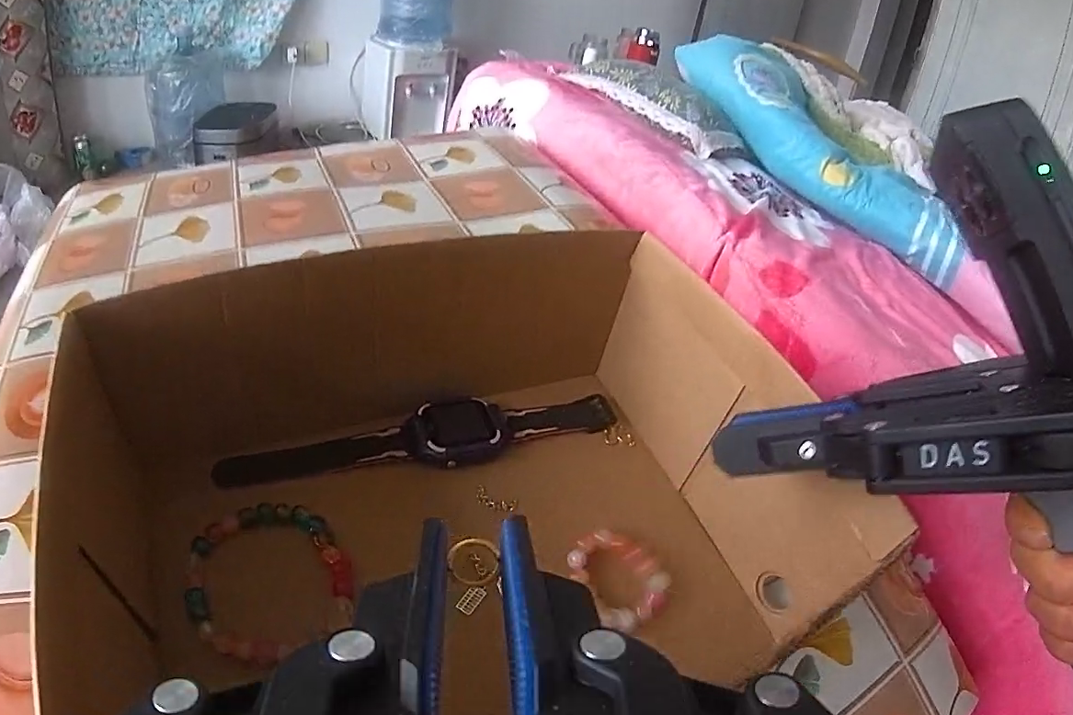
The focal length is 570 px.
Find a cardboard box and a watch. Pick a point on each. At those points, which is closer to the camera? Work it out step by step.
Cardboard box: pixel (176, 379), depth ≈ 25.1 cm
Watch: pixel (451, 433), depth ≈ 30.9 cm
Depths: 25.1 < 30.9
Closer to the camera: cardboard box
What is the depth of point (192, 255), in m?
0.43
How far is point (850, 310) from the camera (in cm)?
42.6
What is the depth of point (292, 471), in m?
0.29
